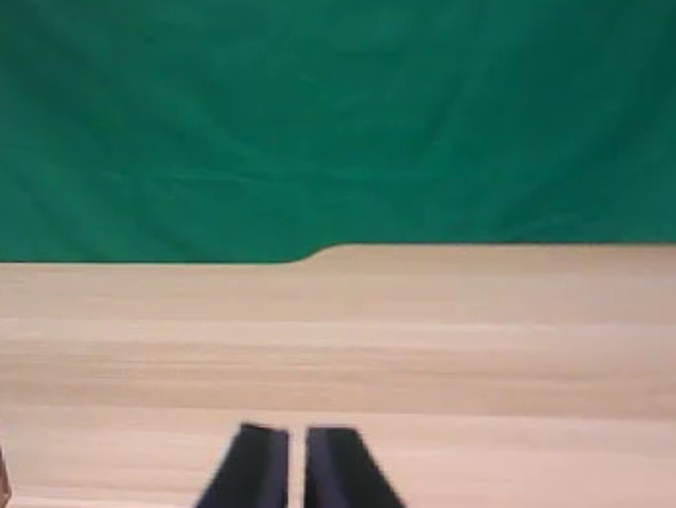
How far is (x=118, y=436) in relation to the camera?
565mm

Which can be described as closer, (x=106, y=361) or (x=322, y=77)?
(x=106, y=361)

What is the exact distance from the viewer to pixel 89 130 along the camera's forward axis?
101.9 cm

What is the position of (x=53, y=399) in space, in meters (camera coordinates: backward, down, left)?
(-0.595, 0.091, 0.178)

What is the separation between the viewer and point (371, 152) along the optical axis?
1.012 metres

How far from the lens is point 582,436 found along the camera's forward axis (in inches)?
22.04

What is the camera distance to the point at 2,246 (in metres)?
1.108

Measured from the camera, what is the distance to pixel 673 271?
0.705 metres

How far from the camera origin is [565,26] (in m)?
0.925

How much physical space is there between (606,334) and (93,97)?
23.51 inches

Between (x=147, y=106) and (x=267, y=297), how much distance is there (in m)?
0.392

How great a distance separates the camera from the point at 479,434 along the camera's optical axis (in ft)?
1.844

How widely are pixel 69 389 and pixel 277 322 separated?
0.478ft

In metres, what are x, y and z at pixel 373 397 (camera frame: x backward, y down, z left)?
(-0.590, 0.088, -0.022)

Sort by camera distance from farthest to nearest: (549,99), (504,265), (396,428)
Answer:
(549,99)
(504,265)
(396,428)

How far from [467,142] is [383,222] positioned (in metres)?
0.130

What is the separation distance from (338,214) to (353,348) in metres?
0.437

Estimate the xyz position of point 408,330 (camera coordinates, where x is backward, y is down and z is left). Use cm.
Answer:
(-64.8, 5.2, -4.7)

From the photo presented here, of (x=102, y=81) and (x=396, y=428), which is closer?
(x=396, y=428)

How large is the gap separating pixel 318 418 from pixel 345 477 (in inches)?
18.88

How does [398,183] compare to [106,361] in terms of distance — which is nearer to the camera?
[106,361]

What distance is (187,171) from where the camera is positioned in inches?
40.94

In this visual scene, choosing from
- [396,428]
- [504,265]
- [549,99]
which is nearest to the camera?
[396,428]
